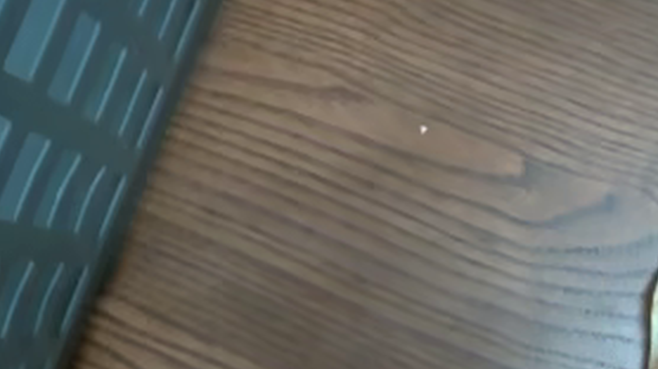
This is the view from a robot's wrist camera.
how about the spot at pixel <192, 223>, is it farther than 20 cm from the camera Yes.
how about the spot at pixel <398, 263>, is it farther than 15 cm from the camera Yes.
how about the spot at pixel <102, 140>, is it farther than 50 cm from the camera No.
